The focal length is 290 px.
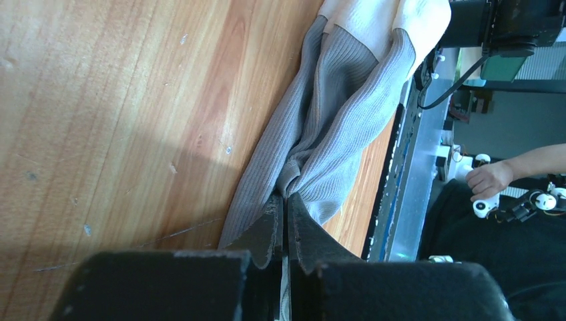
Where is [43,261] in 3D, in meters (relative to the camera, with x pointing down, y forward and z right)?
(0.024, 0.071, -0.061)

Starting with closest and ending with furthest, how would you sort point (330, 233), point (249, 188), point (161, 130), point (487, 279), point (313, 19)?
1. point (487, 279)
2. point (161, 130)
3. point (249, 188)
4. point (313, 19)
5. point (330, 233)

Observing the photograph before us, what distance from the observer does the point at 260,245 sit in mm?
81

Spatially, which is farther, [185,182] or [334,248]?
[185,182]

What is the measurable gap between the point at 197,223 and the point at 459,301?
0.322 feet

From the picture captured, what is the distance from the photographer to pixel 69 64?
0.07m

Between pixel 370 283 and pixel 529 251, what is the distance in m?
1.01

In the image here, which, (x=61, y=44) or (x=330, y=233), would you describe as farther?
(x=330, y=233)

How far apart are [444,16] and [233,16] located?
0.363ft

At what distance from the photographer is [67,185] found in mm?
73

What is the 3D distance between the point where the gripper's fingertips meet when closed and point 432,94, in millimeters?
504

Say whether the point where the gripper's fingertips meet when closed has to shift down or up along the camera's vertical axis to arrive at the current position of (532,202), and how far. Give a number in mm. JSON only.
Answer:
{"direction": "down", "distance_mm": 90}

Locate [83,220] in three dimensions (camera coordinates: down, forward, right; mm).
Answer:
(15, 78, -56)

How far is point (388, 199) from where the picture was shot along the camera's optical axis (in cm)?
39.7

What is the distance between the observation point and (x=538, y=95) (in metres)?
4.28

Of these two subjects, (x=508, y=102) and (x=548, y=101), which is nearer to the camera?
(x=548, y=101)

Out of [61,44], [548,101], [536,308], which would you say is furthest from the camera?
[548,101]

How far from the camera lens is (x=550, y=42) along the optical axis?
34.7 centimetres

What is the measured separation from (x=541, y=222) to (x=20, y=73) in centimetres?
105.8

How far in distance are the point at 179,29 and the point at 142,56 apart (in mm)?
17

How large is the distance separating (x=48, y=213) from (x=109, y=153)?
0.80 inches

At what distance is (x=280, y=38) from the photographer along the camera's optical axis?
136 millimetres

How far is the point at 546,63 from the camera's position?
3936 millimetres

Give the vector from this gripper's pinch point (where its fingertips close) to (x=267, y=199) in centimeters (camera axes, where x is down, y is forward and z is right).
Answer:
(-0.1, -2.2, -0.8)

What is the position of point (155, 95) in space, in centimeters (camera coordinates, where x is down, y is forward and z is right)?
(-2.1, 8.9, -4.1)

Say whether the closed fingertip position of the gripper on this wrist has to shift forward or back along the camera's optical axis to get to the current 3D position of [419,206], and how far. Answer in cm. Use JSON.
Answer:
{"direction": "forward", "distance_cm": 52.9}

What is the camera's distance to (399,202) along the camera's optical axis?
0.45 metres
